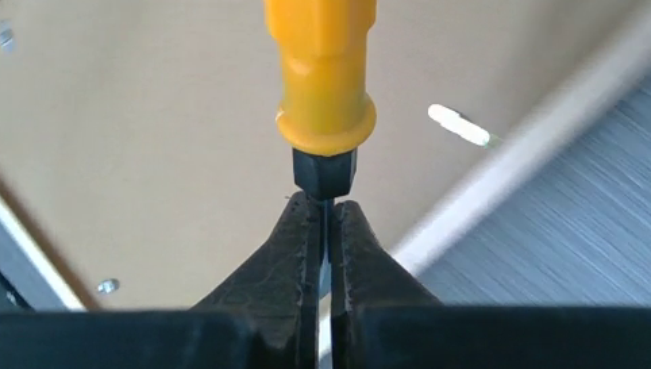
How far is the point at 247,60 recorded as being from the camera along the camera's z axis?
0.309 metres

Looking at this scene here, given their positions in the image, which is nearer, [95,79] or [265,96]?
[265,96]

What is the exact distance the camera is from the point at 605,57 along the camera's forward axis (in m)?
0.228

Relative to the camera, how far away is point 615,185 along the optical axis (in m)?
0.248

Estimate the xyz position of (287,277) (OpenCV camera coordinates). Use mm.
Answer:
(-6, 14, 93)

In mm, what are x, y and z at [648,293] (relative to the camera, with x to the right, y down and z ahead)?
(141, 48, 254)

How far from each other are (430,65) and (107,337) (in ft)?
0.801

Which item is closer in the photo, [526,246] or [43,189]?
[526,246]

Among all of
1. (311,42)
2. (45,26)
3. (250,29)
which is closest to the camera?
(311,42)

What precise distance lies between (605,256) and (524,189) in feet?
0.148

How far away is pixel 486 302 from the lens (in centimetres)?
29.1

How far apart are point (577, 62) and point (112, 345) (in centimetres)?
23.8

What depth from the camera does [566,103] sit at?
0.785 ft

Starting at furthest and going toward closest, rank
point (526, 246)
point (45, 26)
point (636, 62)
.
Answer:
1. point (45, 26)
2. point (526, 246)
3. point (636, 62)

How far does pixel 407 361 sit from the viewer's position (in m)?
0.034

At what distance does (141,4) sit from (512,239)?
0.794 feet

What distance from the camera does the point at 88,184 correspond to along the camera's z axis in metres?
0.397

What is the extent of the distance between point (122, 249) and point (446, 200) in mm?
232

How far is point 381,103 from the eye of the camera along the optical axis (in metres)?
0.279

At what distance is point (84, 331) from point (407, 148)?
251 mm

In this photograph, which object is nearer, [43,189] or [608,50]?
[608,50]

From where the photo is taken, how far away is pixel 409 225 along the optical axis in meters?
0.291

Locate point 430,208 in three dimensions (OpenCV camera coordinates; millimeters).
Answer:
(51, 11, 282)
